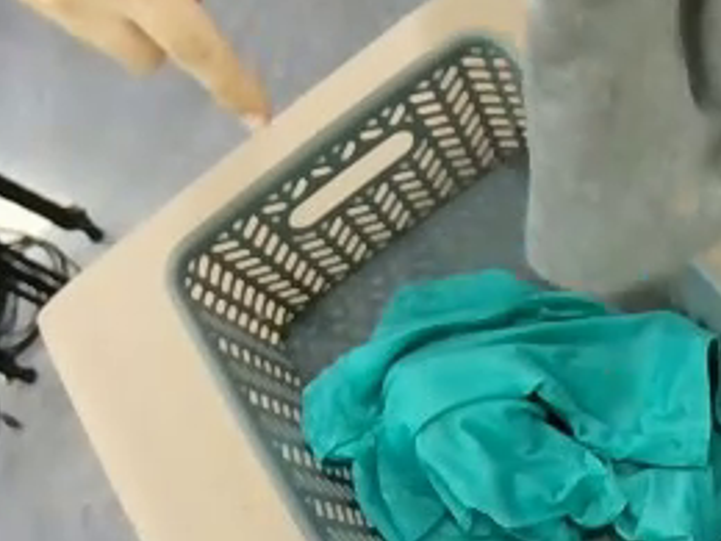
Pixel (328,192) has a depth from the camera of 561 mm.
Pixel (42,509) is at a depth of 1711 mm.
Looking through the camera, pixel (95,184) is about 1914 mm away.
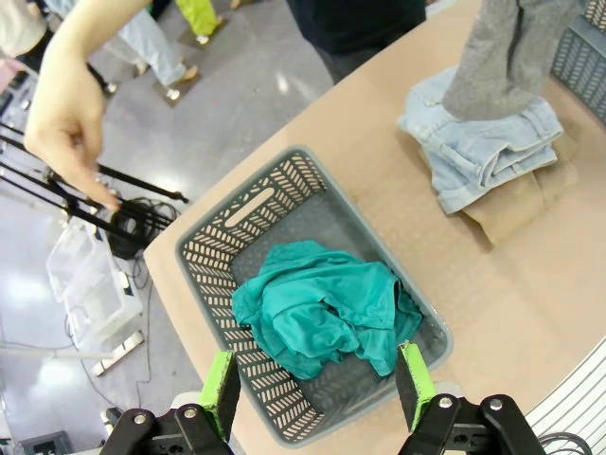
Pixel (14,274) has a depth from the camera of 2305 mm.
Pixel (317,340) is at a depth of 395 mm.
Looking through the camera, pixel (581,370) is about 331 mm away.
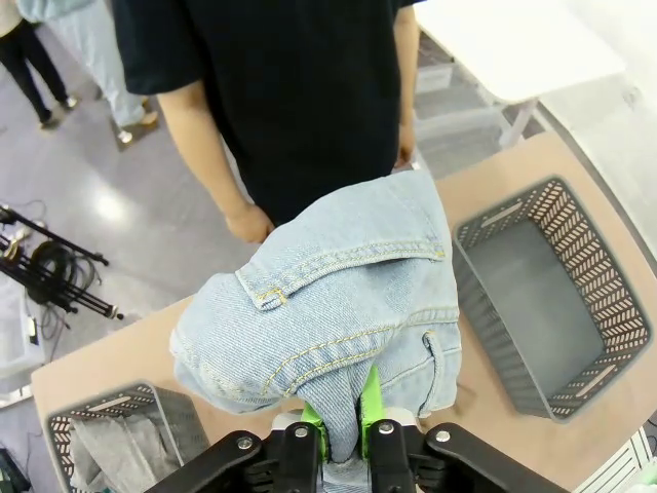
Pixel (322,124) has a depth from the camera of 502 mm.
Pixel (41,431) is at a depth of 1283 mm.
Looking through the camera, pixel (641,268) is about 529 mm away.
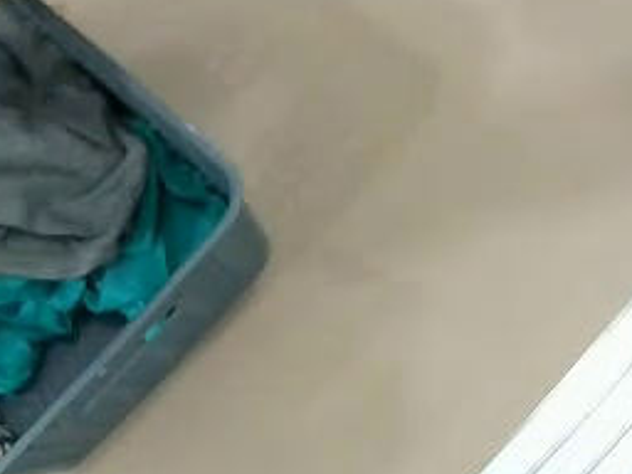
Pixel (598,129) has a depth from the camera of 525 mm.
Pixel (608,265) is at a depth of 508 mm.
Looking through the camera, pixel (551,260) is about 513 mm away.
